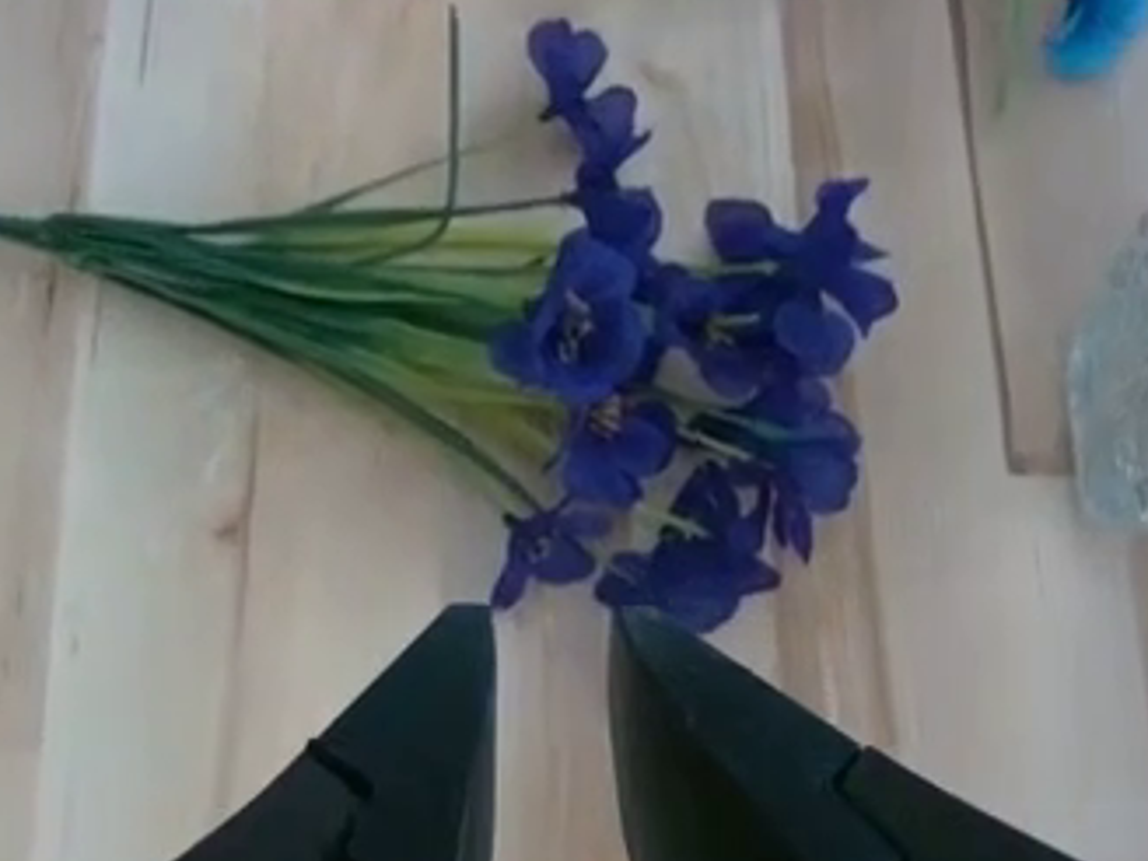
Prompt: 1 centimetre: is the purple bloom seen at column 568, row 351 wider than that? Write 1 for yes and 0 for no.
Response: 1

